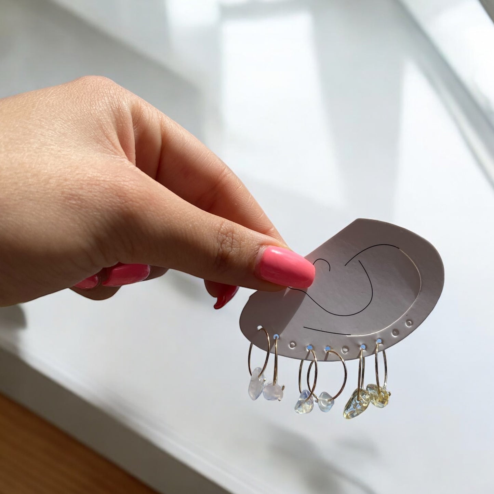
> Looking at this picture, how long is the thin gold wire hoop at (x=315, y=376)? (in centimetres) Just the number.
1.7
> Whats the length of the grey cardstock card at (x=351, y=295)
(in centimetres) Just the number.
6.4
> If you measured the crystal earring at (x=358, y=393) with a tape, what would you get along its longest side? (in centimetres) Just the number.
2.2
